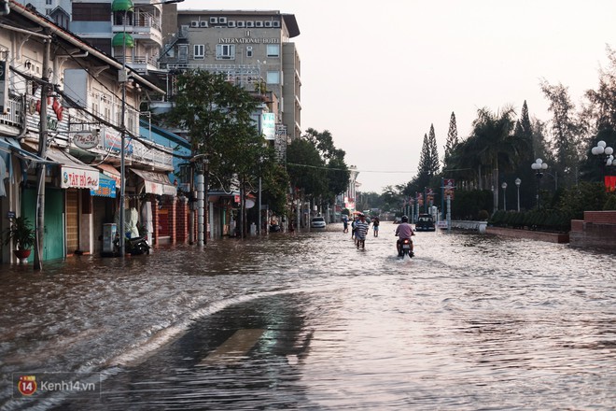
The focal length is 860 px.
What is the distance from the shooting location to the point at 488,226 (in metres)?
78.6

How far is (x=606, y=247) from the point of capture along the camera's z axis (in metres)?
40.5

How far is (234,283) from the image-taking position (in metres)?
19.3

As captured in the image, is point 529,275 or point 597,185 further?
point 597,185

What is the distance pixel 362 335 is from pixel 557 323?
2.92 metres

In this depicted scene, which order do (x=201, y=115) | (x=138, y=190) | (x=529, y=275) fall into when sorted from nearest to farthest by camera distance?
1. (x=529, y=275)
2. (x=138, y=190)
3. (x=201, y=115)

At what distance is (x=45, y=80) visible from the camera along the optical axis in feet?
78.4

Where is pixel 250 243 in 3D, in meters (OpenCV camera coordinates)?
(-3.24, 2.13, 48.59)

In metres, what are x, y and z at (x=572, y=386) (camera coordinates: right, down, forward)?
(2.24, 1.53, 7.29)

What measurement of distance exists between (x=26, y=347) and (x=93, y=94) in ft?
94.1

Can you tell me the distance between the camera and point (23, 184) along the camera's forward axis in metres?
28.6

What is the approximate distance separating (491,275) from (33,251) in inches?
624

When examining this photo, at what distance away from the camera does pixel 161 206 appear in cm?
5119

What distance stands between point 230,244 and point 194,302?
3287cm

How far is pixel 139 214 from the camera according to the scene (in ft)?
144

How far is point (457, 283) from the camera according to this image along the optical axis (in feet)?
62.2

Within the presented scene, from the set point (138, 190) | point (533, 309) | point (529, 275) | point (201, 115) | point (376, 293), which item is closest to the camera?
point (533, 309)

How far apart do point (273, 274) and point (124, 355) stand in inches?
513

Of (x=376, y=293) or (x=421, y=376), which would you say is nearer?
(x=421, y=376)

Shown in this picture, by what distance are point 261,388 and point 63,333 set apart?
457 centimetres

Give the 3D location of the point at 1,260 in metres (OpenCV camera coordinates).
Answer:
(-9.85, 1.75, 27.70)

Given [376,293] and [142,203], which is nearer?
[376,293]

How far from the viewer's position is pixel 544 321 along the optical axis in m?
12.0
